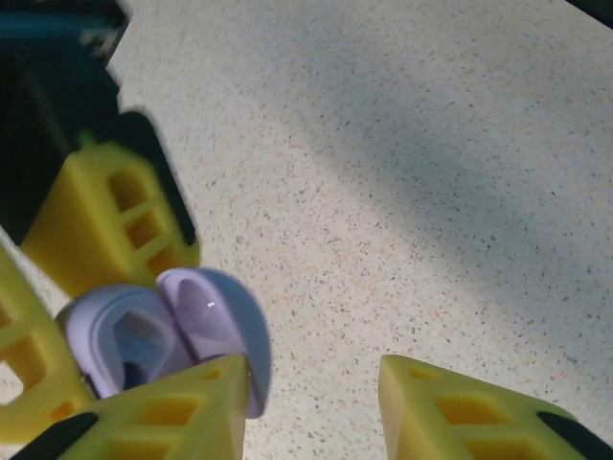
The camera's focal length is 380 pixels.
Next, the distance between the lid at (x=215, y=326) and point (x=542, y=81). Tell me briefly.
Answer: Best guess: 40.9 cm.
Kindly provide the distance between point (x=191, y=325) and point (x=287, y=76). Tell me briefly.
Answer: ~35.1 cm
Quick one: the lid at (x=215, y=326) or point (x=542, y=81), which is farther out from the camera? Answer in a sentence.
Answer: Point (x=542, y=81) sits farther back.
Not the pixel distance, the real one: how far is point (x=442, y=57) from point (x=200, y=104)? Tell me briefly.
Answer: ~25.5 cm
